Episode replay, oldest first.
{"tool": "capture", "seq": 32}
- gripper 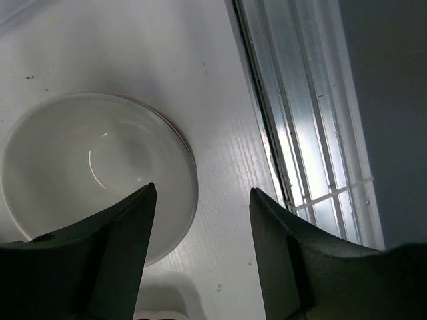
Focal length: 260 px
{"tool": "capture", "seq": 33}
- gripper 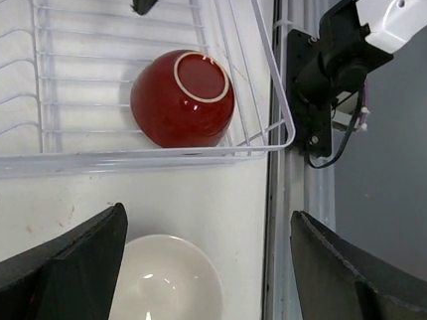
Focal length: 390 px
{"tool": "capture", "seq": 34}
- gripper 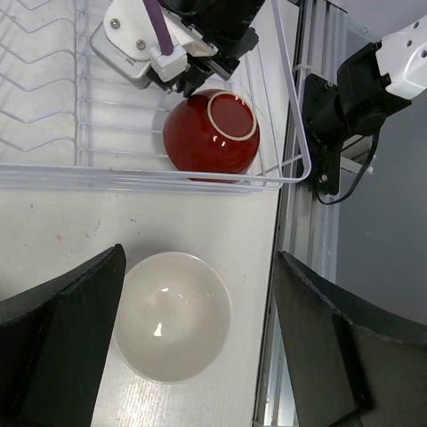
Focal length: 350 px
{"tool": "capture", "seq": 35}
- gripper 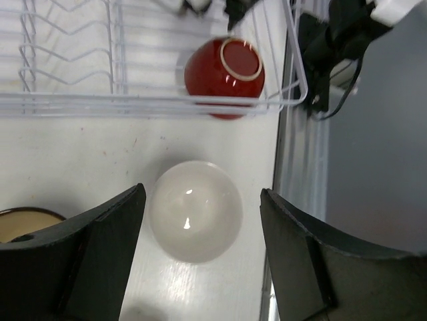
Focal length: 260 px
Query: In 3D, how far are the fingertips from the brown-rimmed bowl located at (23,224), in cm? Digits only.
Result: 22.0
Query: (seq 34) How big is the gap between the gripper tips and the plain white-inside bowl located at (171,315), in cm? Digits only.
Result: 24.9
